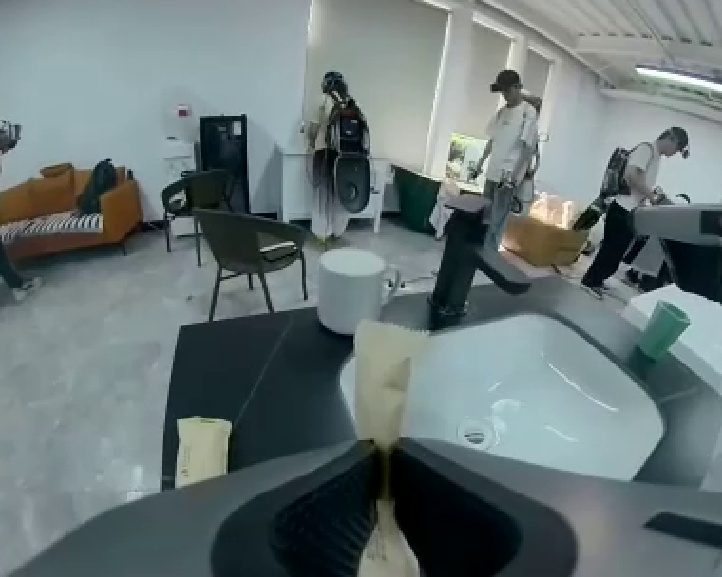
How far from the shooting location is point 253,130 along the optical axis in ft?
8.029

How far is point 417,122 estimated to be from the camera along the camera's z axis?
3.065 m

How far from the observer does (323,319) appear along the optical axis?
36.2 centimetres

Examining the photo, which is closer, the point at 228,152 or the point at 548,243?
the point at 228,152

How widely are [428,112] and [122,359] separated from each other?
11.915ft

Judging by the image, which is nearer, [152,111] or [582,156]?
[152,111]

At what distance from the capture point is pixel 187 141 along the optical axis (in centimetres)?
207.5

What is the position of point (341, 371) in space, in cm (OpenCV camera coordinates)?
(-2.3, 9.3, 31.5)

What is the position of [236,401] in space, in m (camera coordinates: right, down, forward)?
(-0.127, 0.113, 0.267)

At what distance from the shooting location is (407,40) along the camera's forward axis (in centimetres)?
252.4

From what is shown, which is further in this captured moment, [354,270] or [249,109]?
[249,109]

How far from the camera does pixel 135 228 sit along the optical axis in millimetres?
2438

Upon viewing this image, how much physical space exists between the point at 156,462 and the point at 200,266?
4.804 ft

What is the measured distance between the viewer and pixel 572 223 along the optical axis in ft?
8.481

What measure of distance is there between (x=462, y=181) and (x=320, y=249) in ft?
7.666

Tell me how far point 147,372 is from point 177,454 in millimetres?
1266

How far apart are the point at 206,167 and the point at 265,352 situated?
7.853 feet

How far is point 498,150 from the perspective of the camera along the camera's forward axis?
7.031ft

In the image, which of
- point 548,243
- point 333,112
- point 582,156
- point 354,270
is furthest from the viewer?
point 582,156

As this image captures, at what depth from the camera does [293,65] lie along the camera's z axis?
2272mm

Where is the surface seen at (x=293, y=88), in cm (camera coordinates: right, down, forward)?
(-64.7, -188.6, 238.3)

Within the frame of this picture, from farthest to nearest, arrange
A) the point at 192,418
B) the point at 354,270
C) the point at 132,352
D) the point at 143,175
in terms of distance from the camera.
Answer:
the point at 143,175 > the point at 132,352 > the point at 354,270 > the point at 192,418

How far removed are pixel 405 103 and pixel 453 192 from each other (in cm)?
119.9
